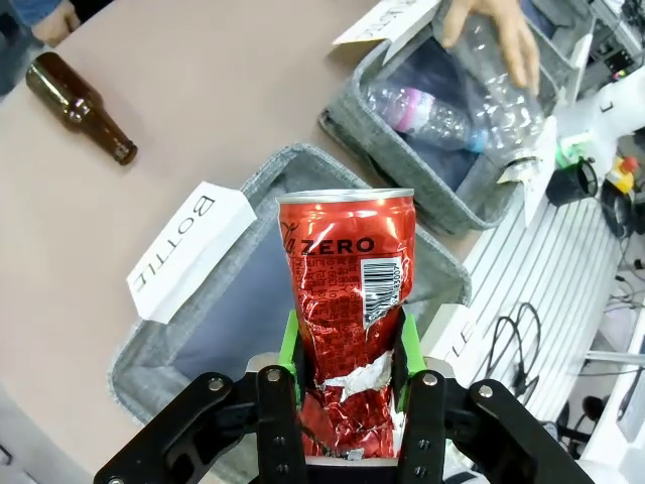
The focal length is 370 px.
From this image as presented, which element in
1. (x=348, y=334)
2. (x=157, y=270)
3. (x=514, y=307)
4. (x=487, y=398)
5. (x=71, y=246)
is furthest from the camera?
(x=514, y=307)

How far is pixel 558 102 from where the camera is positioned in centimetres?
40.7

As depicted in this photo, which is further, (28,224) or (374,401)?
(28,224)

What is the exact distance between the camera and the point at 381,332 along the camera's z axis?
0.430 feet

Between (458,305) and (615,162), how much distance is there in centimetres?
75.1

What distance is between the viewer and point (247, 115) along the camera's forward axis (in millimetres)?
395

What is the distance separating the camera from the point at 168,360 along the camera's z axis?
338 mm

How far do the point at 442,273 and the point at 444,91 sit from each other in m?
0.275

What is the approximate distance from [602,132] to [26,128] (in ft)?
3.286

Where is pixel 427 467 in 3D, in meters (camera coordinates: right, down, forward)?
(0.025, 0.053, 0.075)

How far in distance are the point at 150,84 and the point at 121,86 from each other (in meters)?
0.038

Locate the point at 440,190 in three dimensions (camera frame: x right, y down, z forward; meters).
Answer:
(0.116, -0.056, 0.345)

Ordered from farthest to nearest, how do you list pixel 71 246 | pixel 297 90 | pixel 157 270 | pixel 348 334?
pixel 297 90 → pixel 71 246 → pixel 157 270 → pixel 348 334

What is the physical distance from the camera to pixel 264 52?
40.8 centimetres

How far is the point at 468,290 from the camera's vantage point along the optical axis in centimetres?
31.0

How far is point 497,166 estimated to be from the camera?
44.4 cm

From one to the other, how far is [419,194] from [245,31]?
0.984 feet

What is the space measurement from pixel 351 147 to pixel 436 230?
0.142 meters

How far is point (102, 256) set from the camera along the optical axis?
340mm

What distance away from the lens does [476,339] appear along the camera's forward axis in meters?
0.332

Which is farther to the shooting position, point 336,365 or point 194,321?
point 194,321

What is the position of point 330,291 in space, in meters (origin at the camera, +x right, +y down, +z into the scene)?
(0.002, 0.015, 0.126)

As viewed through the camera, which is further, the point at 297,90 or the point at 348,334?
the point at 297,90
